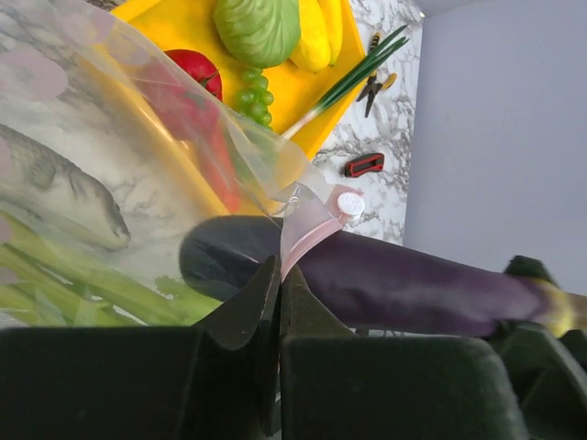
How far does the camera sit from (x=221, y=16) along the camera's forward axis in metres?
0.371

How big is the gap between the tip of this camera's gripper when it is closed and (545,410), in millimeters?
159

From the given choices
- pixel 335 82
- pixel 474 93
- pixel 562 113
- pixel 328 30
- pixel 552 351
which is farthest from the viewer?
pixel 474 93

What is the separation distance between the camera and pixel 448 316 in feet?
0.525

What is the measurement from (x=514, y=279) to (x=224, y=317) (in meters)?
0.151

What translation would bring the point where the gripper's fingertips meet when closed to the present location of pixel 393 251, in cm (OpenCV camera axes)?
(5.5, -0.5, 2.7)

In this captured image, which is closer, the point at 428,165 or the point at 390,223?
the point at 390,223

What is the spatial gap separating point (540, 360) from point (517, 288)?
3.3cm

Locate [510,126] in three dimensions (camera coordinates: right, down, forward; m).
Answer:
(0.480, -0.218, 0.796)

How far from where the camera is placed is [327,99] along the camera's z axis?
1.705ft

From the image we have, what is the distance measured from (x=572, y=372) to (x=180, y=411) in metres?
0.186

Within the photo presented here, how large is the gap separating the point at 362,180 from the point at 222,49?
39.3cm

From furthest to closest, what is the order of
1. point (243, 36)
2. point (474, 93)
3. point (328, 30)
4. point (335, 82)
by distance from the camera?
point (474, 93), point (335, 82), point (328, 30), point (243, 36)

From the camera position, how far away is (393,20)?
0.759 meters

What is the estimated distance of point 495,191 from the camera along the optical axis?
81.3 cm

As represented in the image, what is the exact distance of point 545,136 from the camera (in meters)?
0.756

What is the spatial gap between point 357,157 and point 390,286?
56.1 centimetres

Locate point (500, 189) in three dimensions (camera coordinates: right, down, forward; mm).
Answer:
(463, -80, 808)

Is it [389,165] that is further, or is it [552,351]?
[389,165]

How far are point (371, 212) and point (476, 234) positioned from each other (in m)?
0.278

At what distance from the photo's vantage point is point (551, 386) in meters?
0.169

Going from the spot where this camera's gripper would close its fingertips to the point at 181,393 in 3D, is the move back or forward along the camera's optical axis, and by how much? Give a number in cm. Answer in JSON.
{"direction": "back", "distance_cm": 11.4}

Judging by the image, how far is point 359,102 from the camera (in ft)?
2.248

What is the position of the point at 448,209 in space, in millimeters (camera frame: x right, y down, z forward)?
(372, -37, 876)

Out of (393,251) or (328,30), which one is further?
(328,30)

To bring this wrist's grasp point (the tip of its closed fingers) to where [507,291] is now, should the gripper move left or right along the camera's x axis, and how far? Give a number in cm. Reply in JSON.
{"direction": "right", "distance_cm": 10.4}

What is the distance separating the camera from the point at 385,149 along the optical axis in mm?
792
